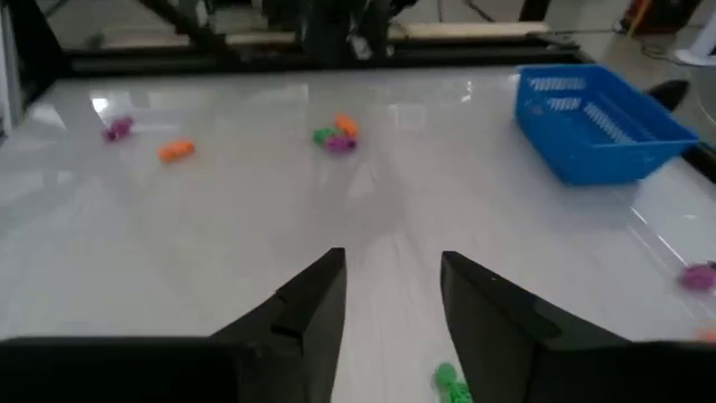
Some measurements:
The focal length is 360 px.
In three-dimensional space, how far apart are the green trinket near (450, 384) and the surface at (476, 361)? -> About 16.6cm.
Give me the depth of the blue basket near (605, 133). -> About 41.4cm.
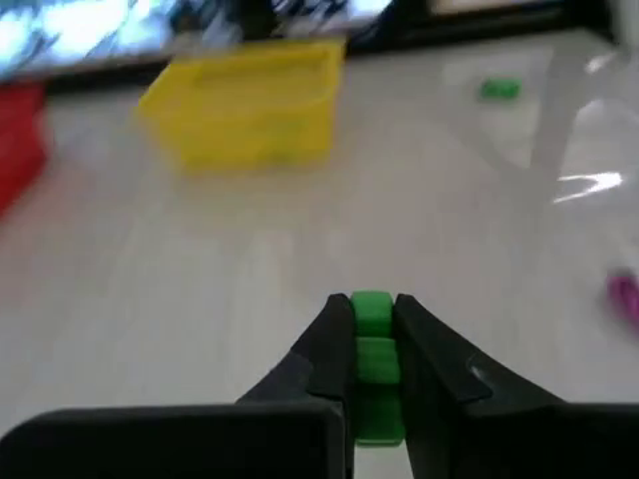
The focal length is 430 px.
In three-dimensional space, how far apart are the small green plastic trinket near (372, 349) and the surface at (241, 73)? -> About 36.1cm.
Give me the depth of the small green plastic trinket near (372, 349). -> About 8.7cm.
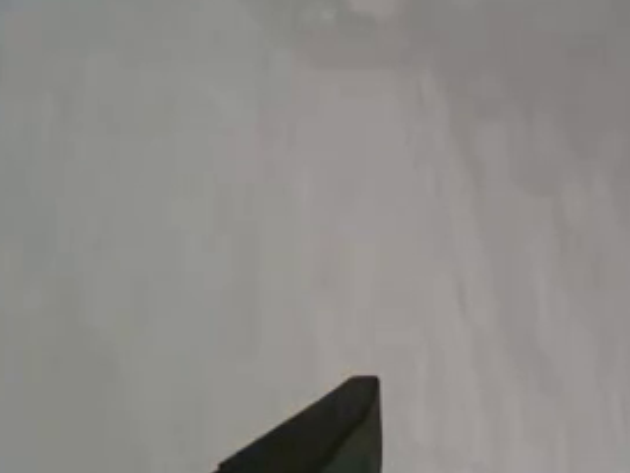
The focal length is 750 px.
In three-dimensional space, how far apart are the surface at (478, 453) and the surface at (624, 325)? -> About 6.6cm.
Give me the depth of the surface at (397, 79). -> About 27.3cm.
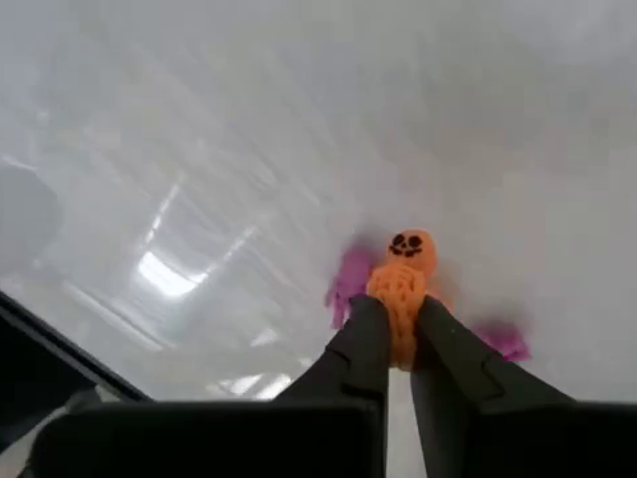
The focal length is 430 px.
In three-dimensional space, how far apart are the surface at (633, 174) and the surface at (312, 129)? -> About 10.7cm.
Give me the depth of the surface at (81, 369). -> About 25.4cm.
